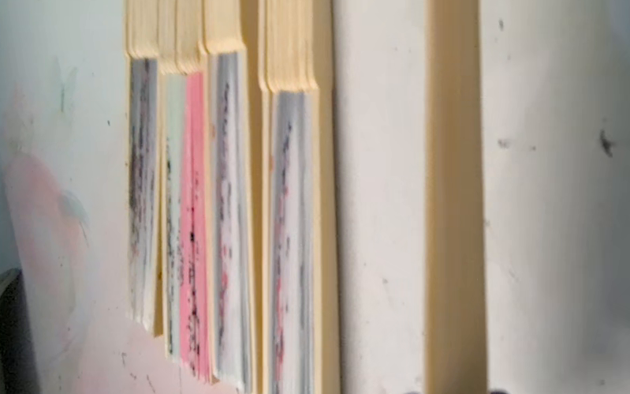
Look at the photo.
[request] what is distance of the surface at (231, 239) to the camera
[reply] 199 millimetres
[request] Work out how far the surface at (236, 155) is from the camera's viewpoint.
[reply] 191 millimetres
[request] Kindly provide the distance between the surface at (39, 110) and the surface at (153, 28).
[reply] 192 millimetres
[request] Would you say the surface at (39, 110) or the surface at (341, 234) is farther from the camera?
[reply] The surface at (39, 110)
